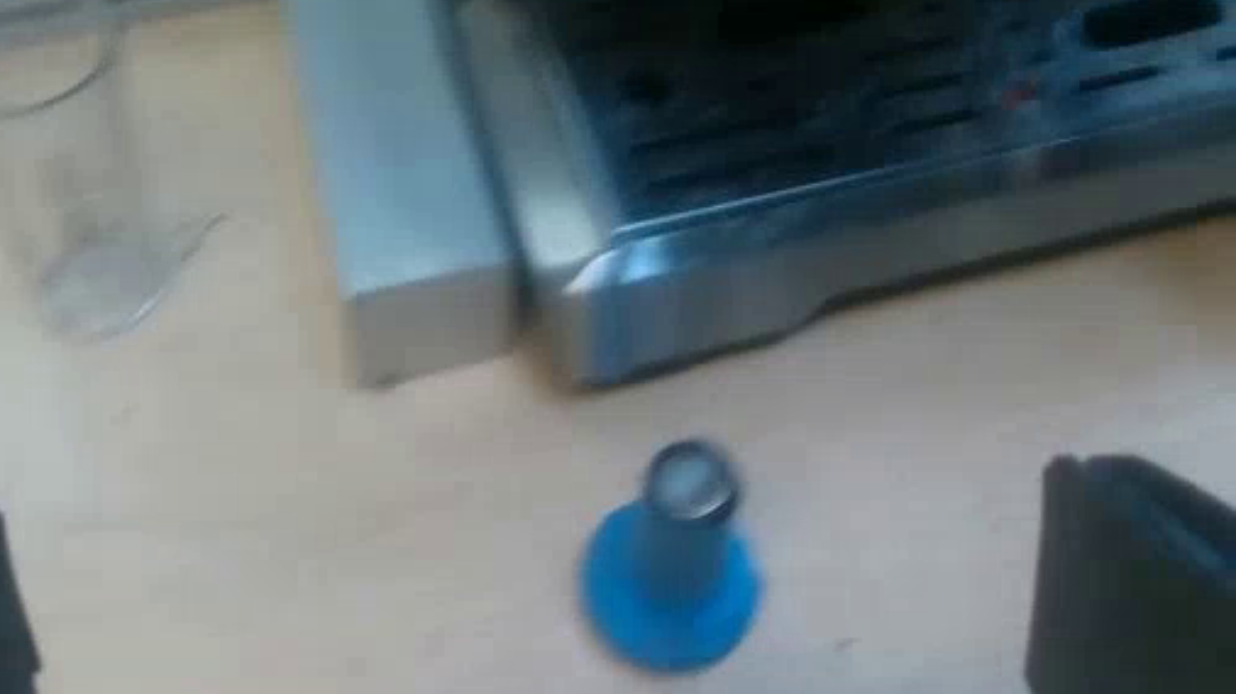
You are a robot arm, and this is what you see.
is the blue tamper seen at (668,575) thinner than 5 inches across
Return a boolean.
True
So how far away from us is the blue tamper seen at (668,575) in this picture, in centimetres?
39.0
